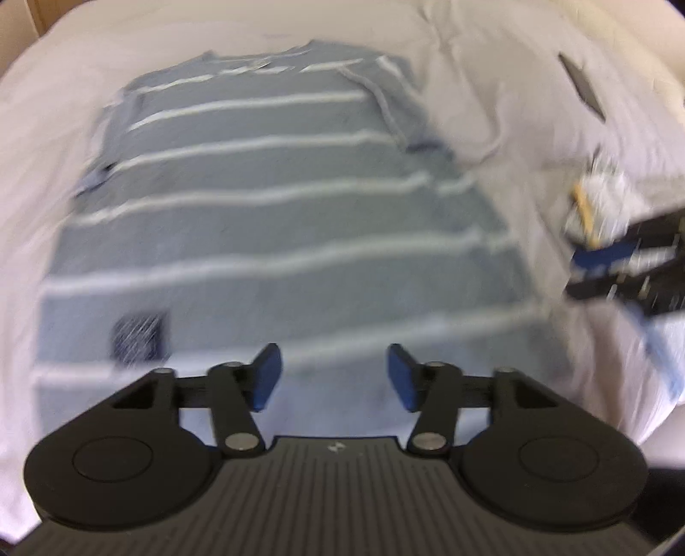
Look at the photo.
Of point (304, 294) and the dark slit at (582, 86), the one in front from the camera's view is point (304, 294).
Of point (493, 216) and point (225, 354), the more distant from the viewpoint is point (493, 216).
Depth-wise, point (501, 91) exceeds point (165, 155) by 11.6 cm.
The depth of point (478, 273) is 25.1 cm.
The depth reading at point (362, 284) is 24.0 cm.
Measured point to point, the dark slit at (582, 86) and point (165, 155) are 69.5 cm apart.
